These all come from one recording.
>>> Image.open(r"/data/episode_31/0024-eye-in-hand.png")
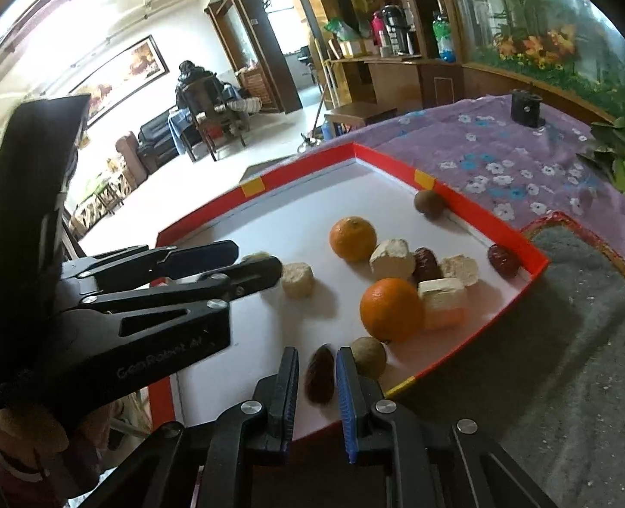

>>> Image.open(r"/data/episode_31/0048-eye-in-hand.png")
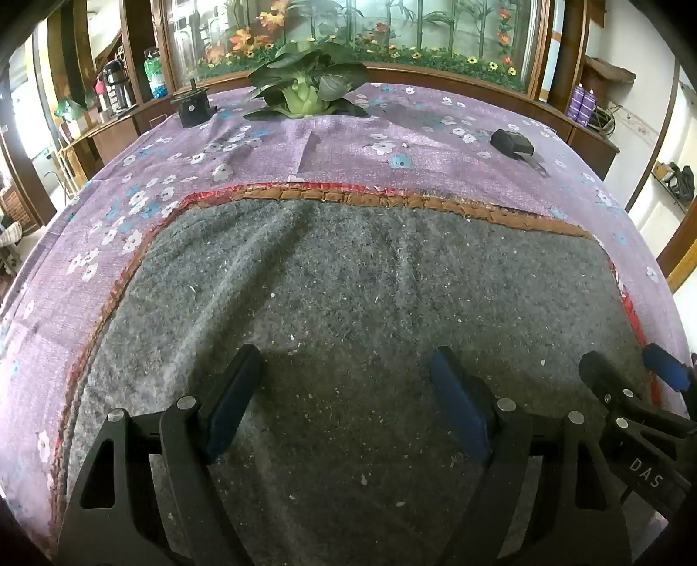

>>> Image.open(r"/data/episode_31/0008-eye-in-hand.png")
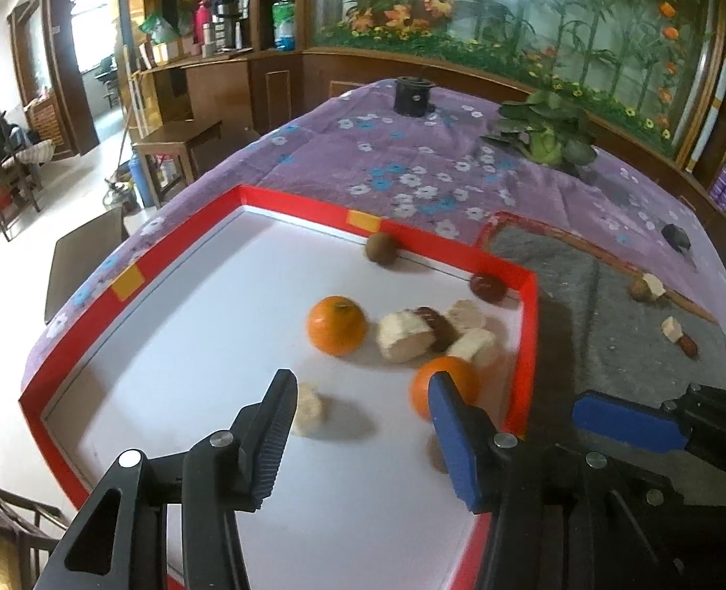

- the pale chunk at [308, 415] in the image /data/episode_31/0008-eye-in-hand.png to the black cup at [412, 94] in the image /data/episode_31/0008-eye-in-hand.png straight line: 0.50 meters
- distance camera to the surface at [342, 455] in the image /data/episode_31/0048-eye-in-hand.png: 0.09 meters
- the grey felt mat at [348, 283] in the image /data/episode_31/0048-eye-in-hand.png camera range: 0.14 meters
